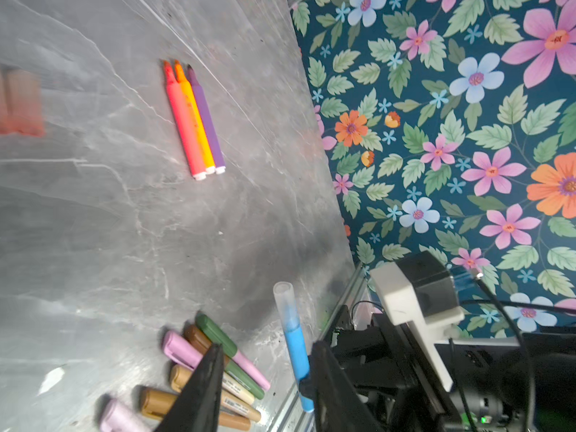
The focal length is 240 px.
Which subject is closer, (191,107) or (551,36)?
(191,107)

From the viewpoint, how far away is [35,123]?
0.149 metres

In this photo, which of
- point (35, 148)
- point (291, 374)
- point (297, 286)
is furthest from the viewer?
point (297, 286)

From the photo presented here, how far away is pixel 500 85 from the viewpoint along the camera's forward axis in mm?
544

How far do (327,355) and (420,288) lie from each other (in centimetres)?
10.9

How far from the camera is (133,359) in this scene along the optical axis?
0.592 feet

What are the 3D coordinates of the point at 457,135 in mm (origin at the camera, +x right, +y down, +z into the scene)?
(388, -173, 594)

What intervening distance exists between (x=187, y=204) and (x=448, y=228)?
0.641 metres

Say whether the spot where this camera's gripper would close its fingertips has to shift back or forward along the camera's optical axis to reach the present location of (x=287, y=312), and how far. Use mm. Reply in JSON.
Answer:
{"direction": "forward", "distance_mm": 92}

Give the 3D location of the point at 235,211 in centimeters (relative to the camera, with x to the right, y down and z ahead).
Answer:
(-7.1, -0.5, 31.7)

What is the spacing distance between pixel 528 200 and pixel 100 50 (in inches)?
30.53

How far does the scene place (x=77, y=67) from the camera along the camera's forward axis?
7.29 inches

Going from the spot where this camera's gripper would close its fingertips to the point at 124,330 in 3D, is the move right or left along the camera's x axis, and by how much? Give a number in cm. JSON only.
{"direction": "left", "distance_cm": 12.1}

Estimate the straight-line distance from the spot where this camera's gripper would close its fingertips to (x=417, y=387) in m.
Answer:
0.154

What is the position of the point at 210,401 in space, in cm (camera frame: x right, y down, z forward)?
(-2.3, 5.1, 6.9)

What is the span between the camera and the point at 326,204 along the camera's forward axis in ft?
1.977

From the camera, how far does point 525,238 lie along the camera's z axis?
57.7cm

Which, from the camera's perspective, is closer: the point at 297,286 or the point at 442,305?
the point at 442,305

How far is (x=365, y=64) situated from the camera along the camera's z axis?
642 millimetres

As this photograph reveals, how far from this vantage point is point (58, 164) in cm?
16.2

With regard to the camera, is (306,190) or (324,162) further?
(324,162)

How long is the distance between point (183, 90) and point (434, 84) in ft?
1.910

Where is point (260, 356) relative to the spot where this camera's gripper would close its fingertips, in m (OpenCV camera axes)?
(-0.028, 0.116, 0.211)

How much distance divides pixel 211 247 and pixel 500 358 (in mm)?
278

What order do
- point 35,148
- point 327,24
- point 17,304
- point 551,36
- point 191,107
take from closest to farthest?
point 17,304 → point 35,148 → point 191,107 → point 551,36 → point 327,24

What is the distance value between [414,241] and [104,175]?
0.703m

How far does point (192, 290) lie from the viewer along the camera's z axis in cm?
23.7
